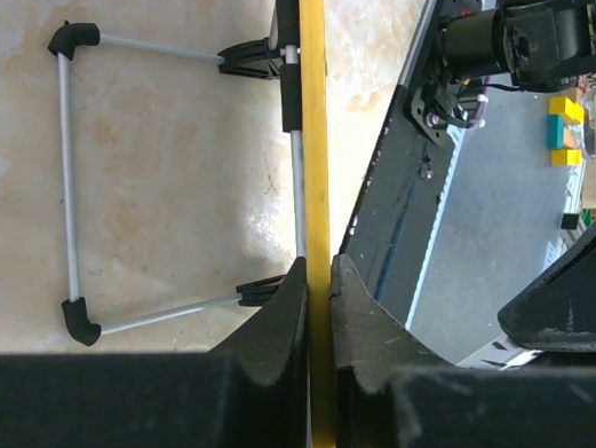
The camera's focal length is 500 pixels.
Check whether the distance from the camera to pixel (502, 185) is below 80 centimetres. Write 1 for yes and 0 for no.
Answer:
1
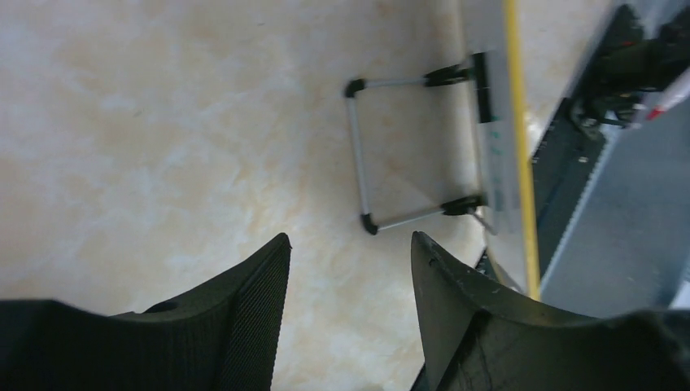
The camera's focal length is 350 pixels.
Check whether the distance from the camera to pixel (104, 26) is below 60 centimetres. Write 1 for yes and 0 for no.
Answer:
1
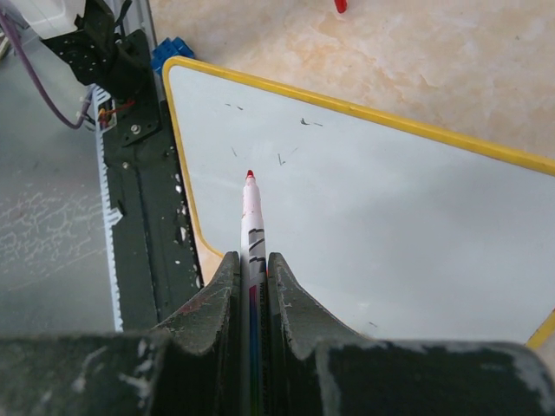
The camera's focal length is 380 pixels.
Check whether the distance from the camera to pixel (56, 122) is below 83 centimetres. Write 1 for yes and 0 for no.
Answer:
1
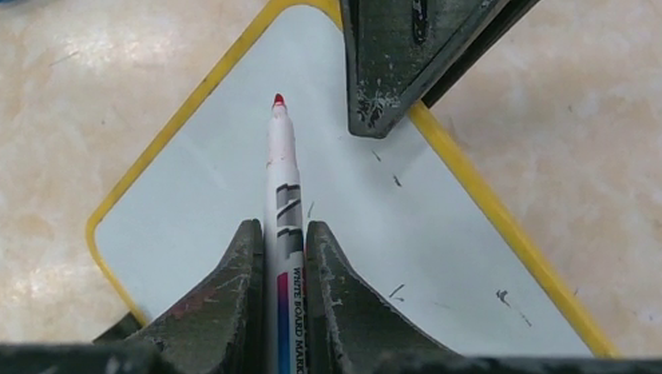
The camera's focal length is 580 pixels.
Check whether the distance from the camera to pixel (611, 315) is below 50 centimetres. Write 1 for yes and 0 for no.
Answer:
1
